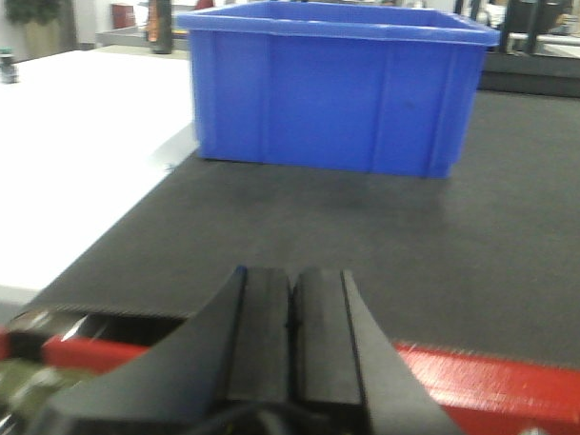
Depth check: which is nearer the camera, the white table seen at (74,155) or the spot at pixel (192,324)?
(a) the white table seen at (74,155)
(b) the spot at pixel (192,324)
b
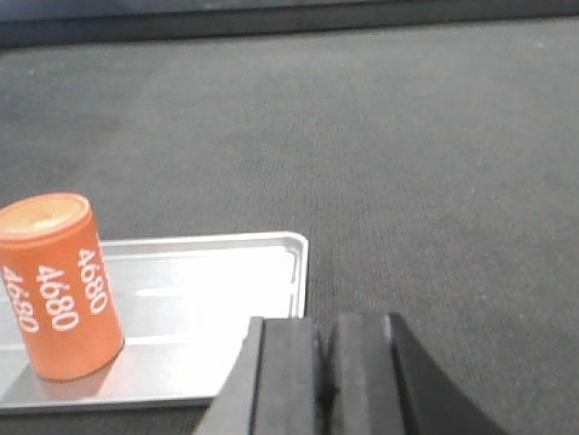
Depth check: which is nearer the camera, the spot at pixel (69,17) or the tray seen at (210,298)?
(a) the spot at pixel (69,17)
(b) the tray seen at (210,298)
b
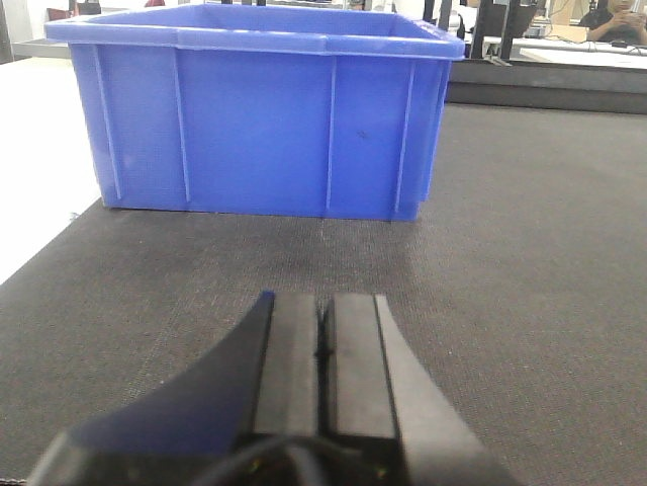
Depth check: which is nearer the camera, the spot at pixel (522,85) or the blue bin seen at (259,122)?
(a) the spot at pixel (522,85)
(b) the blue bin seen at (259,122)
b
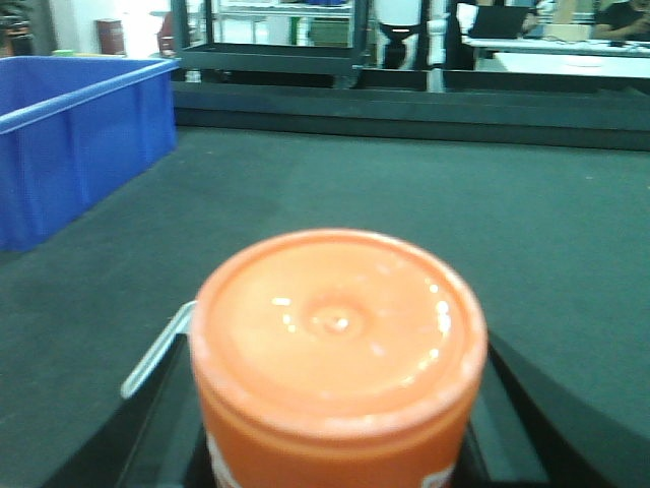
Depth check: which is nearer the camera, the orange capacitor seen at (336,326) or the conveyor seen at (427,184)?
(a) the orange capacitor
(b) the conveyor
a
